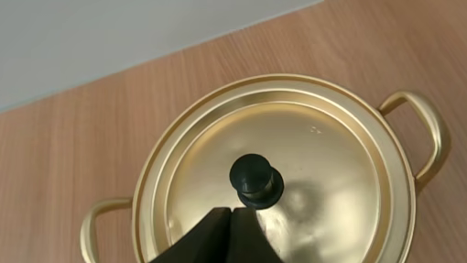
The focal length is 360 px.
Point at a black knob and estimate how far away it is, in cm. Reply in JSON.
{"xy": [255, 180], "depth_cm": 18.8}
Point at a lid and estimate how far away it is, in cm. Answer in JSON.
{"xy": [339, 178], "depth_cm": 20.9}
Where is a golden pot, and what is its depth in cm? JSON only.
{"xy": [410, 199], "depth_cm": 19.0}
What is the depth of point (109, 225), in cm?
29.9
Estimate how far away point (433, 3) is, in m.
0.339
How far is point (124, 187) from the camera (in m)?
0.314
